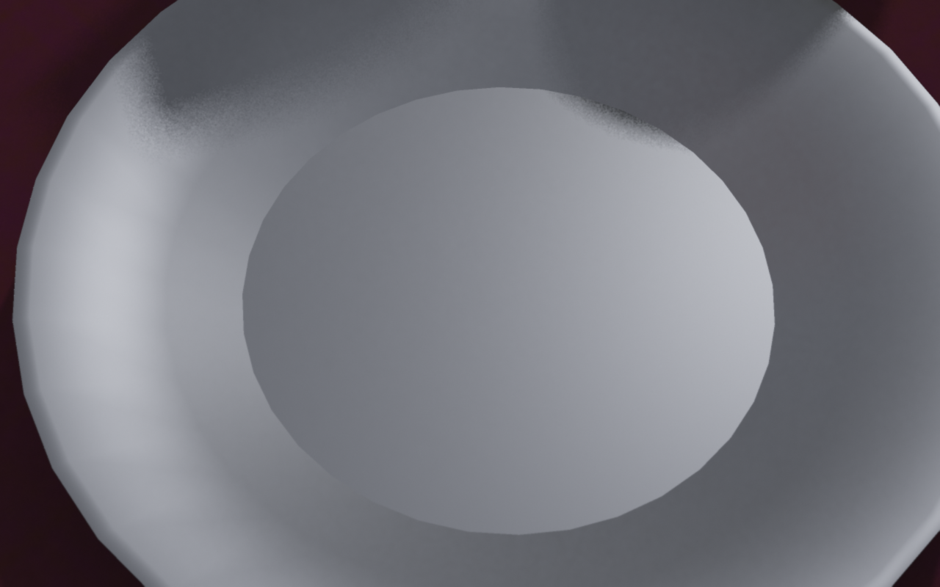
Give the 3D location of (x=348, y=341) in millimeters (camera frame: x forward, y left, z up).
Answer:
(293, 23, -9)

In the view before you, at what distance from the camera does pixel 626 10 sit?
32.9cm

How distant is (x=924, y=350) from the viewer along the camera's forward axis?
0.915ft

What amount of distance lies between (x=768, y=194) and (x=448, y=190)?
2.58 inches

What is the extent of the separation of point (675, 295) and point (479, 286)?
3.8 centimetres

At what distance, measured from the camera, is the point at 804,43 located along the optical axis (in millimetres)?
318

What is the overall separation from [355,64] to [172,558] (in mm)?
121

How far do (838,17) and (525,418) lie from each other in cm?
11.0

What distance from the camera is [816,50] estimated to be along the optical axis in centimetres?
31.6

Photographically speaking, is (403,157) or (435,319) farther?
(403,157)

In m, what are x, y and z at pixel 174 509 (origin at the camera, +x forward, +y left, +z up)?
(0.260, 0.051, -0.037)

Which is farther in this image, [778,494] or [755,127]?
[755,127]

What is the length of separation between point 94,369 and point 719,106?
139 millimetres

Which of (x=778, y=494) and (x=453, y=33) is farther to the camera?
(x=453, y=33)

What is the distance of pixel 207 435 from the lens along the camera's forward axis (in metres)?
0.275

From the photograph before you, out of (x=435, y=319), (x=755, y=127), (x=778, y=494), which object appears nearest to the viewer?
(x=778, y=494)

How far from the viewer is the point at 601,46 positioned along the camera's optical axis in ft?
1.079

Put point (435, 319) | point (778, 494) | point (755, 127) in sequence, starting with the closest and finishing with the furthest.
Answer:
point (778, 494), point (435, 319), point (755, 127)

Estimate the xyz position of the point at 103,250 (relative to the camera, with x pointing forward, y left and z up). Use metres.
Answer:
(0.290, 0.070, 0.008)

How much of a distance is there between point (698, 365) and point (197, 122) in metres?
0.113

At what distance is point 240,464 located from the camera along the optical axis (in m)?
0.273

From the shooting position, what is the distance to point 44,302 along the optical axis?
27.9cm

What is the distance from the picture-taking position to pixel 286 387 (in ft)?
0.944
